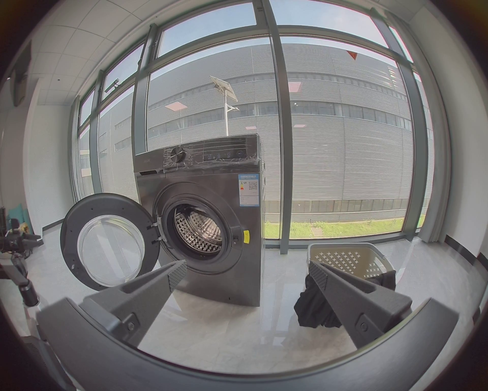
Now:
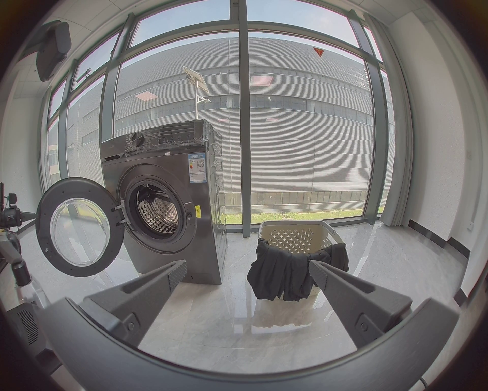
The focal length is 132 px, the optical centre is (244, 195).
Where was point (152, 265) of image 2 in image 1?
[189, 284]
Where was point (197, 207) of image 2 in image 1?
[245, 232]
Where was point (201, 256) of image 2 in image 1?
[243, 280]
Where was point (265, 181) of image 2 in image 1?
[305, 195]
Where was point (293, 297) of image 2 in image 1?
[336, 324]
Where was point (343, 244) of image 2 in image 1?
[393, 272]
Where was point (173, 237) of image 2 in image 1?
[215, 259]
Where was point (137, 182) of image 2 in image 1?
[177, 201]
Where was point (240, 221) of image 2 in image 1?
[275, 236]
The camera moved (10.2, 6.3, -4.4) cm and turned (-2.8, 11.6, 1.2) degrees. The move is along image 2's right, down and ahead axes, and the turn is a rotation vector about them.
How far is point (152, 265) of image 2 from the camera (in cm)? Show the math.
Match in image 1: (189, 284)
Lens distortion: too large to triangulate
Estimated depth ≈ 61.8 cm
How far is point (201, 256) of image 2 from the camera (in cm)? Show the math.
Match in image 1: (243, 280)
Lens distortion: too large to triangulate
Estimated depth ≈ 59.0 cm
